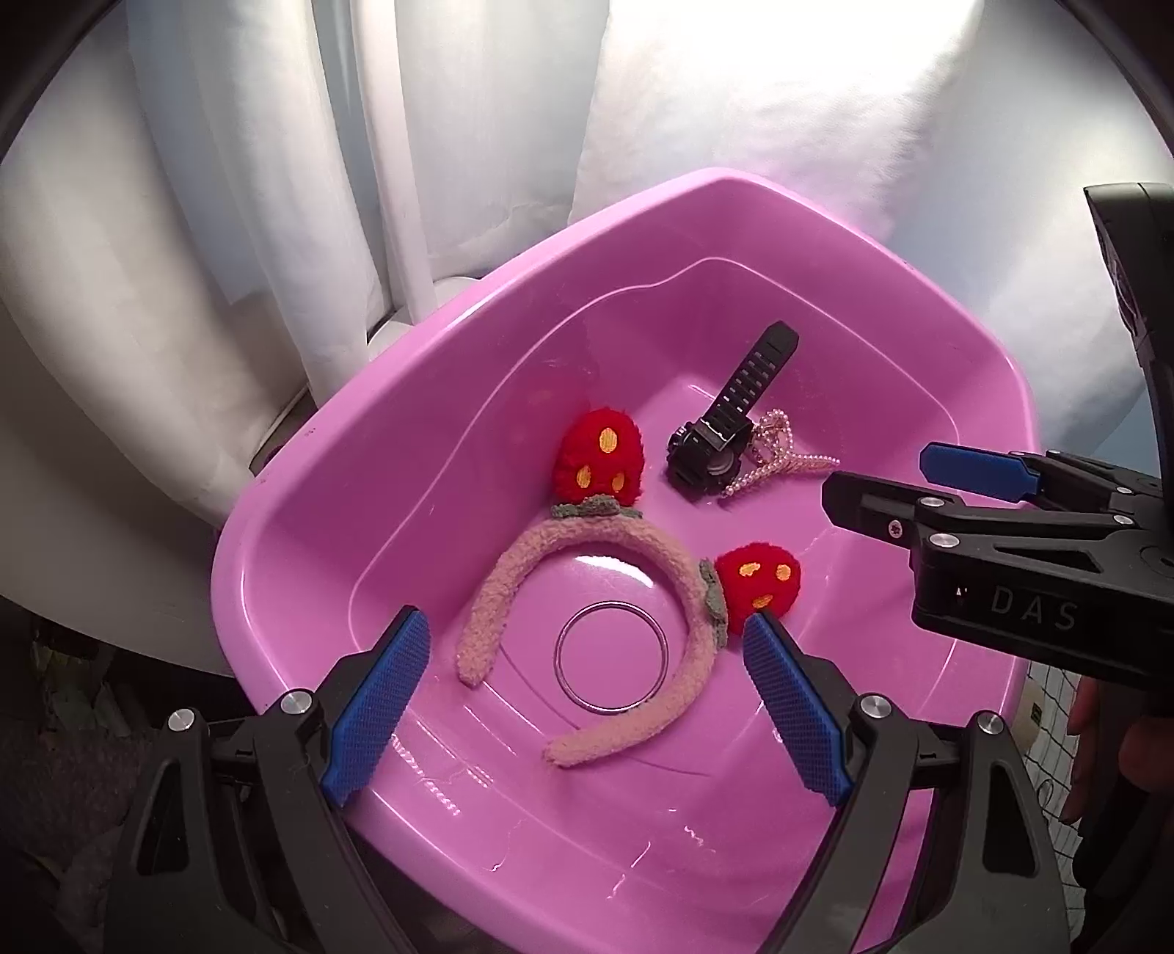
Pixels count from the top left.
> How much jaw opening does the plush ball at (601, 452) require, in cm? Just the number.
5
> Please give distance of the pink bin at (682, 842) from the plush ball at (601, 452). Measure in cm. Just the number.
25
